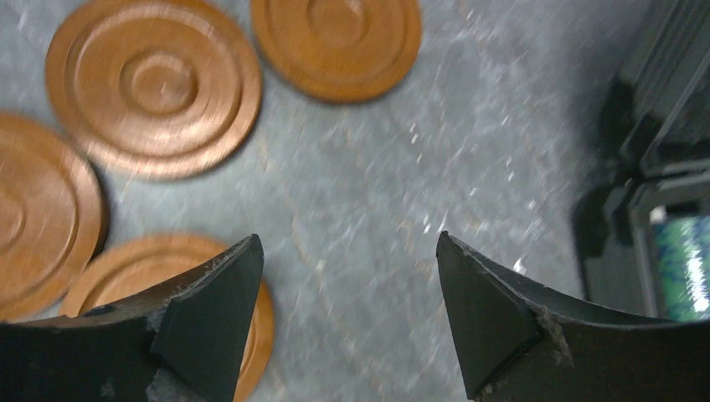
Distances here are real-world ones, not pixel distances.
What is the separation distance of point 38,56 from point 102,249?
0.111m

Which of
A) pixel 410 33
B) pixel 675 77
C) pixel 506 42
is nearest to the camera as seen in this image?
pixel 675 77

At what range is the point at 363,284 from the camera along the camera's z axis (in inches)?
9.08

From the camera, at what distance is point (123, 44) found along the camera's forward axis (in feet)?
0.652

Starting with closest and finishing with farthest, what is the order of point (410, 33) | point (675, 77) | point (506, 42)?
point (675, 77) → point (410, 33) → point (506, 42)

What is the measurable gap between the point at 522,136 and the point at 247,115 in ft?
0.632

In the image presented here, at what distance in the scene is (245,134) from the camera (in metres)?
0.210

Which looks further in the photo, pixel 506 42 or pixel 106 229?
pixel 506 42

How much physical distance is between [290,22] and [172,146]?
0.335ft

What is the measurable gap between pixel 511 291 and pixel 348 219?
0.150 m

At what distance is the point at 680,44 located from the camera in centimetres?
18.2

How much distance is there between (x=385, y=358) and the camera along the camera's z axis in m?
0.231

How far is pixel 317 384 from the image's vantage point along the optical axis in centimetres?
22.0

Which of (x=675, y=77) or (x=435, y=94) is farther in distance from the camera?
(x=435, y=94)

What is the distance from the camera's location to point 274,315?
217 millimetres

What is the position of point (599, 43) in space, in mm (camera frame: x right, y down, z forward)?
(195, -126, 284)

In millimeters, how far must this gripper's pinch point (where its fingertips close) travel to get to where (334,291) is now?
86

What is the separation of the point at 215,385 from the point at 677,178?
0.283 meters

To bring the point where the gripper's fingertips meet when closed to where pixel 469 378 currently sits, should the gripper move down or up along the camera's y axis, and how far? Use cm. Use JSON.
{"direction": "down", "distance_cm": 3.7}

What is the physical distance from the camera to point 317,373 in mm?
221

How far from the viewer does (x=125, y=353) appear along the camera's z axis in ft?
0.195

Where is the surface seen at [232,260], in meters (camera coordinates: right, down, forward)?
(-0.037, 0.018, 0.111)

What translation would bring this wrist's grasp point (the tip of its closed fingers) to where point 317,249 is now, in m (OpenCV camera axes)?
(-0.020, 0.013, 0.076)

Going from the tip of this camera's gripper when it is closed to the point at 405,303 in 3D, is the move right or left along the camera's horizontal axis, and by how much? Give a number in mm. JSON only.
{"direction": "right", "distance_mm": 36}

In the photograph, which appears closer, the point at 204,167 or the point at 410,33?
the point at 204,167

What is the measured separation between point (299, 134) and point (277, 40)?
57 mm

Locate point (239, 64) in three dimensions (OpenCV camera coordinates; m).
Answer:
(-0.067, -0.080, 0.211)
